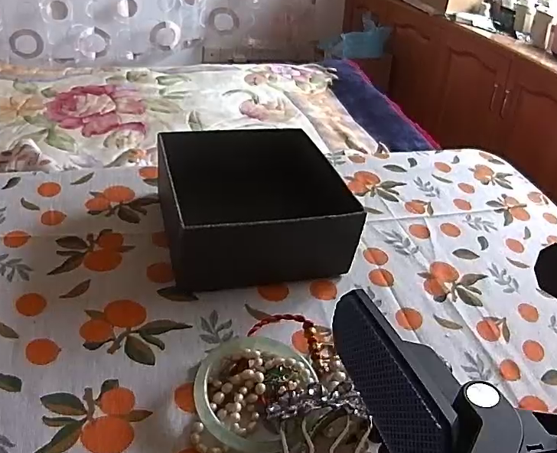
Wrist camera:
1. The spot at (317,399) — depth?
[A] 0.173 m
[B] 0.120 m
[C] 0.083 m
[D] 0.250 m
D
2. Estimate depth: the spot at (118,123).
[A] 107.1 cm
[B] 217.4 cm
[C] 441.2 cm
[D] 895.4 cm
A
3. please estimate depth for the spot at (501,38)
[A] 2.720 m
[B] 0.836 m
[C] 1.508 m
C
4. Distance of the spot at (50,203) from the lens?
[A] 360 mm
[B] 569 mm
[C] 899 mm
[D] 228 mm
A
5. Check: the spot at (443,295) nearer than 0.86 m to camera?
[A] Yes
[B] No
A
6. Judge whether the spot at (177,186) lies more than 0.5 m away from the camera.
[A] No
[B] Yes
A
